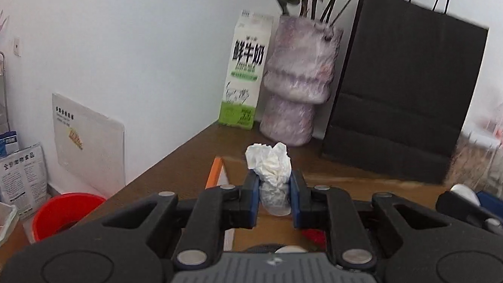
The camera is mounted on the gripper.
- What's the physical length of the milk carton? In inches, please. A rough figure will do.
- Around 9 inches, longest side.
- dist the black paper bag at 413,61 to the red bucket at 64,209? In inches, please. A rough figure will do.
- About 45 inches.
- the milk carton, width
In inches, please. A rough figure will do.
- Roughly 3 inches.
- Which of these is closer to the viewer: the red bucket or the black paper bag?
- It's the black paper bag.
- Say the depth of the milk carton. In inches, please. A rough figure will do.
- Somewhere near 21 inches.
